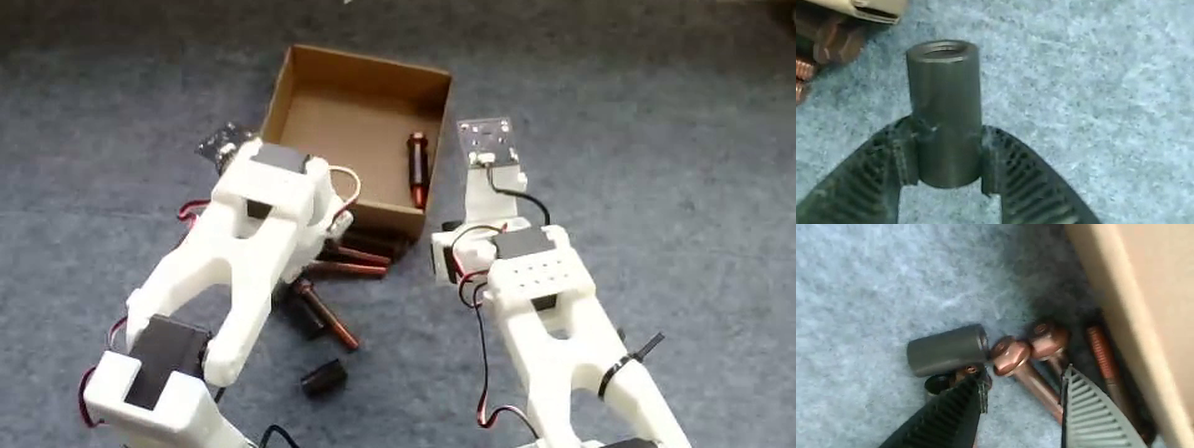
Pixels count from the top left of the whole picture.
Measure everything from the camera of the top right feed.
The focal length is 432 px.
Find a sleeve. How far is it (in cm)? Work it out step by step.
Pixel: (944, 105)
Opposite edges: (942, 40), (948, 187)
Apparent span = √((948 − 942)² + (187 − 40)²) = 147 px
True span ≈ 3.9 cm
Distance = focal length × true span ÷ apparent span = 432 × 3.9 ÷ 147 = 11.5 cm
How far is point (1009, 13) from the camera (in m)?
0.154
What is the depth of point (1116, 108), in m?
0.152
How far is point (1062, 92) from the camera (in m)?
0.153
